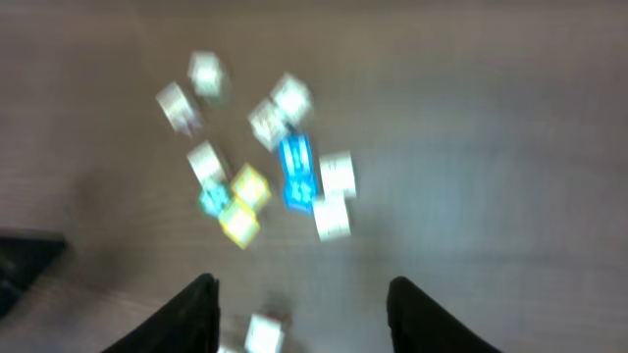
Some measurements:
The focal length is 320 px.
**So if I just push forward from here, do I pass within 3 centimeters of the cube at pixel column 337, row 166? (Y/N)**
N

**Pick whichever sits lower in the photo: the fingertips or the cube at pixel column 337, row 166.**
the fingertips

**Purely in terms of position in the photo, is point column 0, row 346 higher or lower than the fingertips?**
lower

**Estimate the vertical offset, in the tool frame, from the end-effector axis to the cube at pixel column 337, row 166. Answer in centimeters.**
down: 5.1

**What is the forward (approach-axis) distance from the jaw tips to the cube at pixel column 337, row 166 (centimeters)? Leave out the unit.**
21.7

